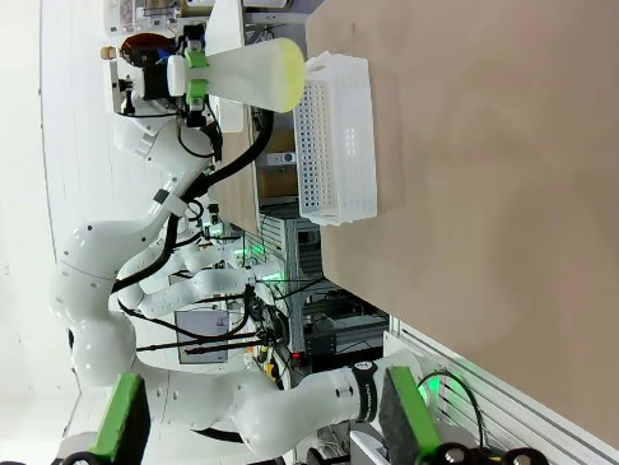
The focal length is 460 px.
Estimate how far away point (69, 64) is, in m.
4.24
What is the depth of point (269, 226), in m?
2.13
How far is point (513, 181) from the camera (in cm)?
42.4
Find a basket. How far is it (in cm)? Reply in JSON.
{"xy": [320, 124], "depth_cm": 89.9}
